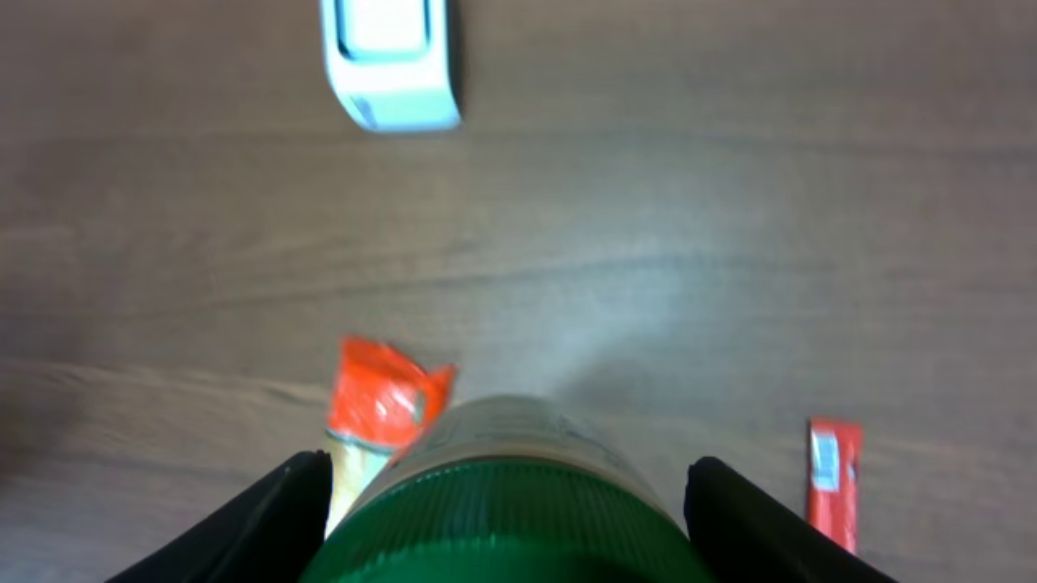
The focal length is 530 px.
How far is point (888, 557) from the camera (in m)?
0.331
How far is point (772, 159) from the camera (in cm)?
37.9
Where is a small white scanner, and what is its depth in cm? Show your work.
Pixel: (386, 41)
Endpoints: (327, 70), (450, 59)
Size in pixels = √((450 - 327)² + (70 - 59)²) = 123 px
True size ≈ 9.1 cm
Distance = focal length · true size / size in pixels = 530 · 9.1 / 123 = 39.2 cm
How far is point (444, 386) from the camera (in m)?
0.380
